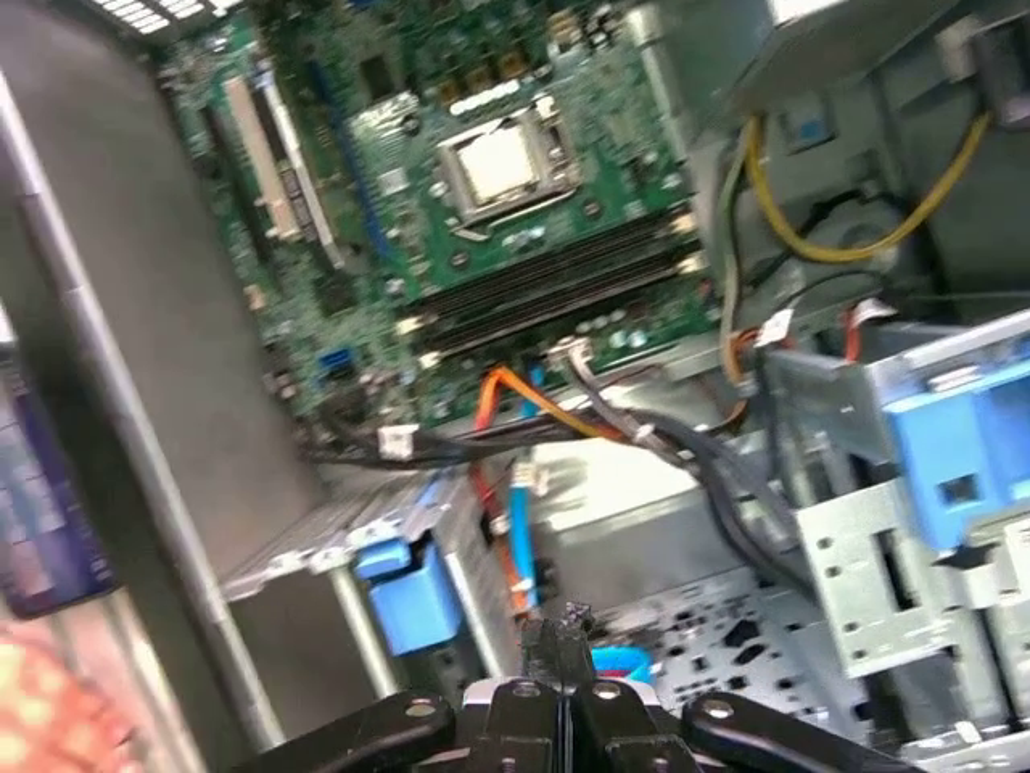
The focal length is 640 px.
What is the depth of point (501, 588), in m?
0.283
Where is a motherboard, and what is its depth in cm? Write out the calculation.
Position in the image: (444, 186)
Edges: (232, 255), (655, 104)
Span in the image = √((655 - 232)² + (255 - 104)²) = 449 px
True span ≈ 24.3 cm
Depth = focal length × true span / span in the image = 640 × 24.3 / 449 = 34.6 cm
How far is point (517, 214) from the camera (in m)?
0.335
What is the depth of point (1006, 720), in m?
0.206
